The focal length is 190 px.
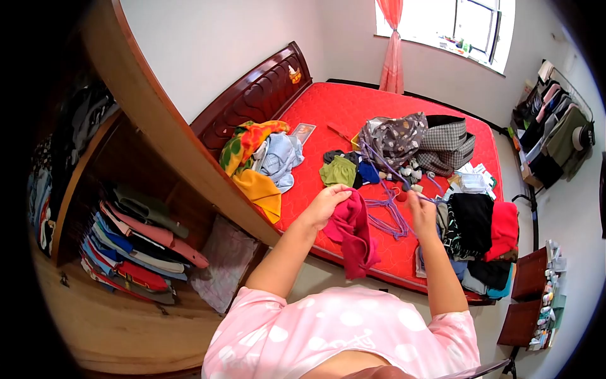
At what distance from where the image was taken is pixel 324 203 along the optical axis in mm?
405

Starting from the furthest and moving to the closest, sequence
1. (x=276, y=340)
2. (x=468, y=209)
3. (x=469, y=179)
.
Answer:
(x=469, y=179)
(x=468, y=209)
(x=276, y=340)

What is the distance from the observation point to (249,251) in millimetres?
1474

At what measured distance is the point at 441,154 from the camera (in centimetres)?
111.9

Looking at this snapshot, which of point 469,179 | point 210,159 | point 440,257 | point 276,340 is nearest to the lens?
point 276,340

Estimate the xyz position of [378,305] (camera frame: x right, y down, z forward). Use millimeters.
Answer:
(106, 200, 302)

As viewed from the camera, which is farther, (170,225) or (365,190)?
(365,190)

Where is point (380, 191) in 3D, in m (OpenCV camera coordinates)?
(0.399, -0.032, 1.264)

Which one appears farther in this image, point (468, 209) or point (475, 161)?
point (475, 161)

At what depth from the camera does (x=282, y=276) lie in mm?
377

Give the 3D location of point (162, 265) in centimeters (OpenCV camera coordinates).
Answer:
(-93.8, 41.2, 80.4)

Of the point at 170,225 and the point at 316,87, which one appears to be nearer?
the point at 170,225

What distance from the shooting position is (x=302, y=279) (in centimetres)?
172.1

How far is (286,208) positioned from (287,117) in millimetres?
983

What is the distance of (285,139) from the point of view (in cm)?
135.9

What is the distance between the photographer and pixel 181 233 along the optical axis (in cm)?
84.0

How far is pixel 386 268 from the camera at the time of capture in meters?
1.039

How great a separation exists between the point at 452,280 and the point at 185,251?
121.7 centimetres

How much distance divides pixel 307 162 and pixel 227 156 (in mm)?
605

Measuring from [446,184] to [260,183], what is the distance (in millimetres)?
1305

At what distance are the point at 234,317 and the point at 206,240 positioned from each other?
162.2 centimetres

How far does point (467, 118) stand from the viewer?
1.452 meters

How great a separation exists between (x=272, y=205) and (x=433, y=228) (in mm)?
1136
